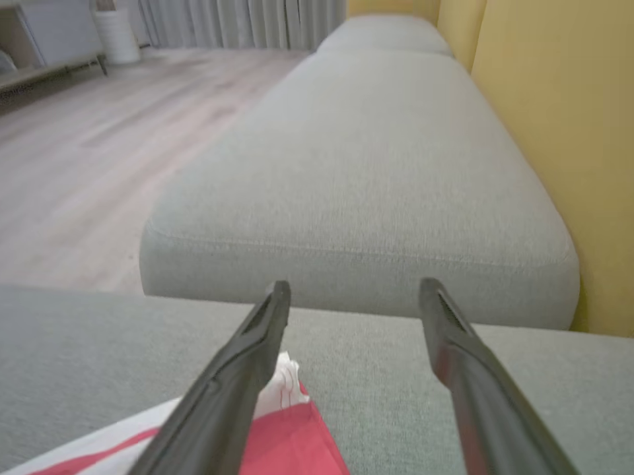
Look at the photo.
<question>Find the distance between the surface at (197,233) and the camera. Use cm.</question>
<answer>about 39 cm</answer>
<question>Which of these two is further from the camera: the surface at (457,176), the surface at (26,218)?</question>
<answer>the surface at (26,218)</answer>
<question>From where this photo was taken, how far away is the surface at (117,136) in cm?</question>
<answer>about 156 cm</answer>
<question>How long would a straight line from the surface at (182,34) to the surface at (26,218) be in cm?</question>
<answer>about 279 cm</answer>
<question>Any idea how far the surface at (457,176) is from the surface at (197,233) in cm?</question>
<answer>about 33 cm</answer>
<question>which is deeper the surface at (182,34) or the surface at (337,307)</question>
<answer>the surface at (182,34)</answer>
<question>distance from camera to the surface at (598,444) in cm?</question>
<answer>about 15 cm</answer>
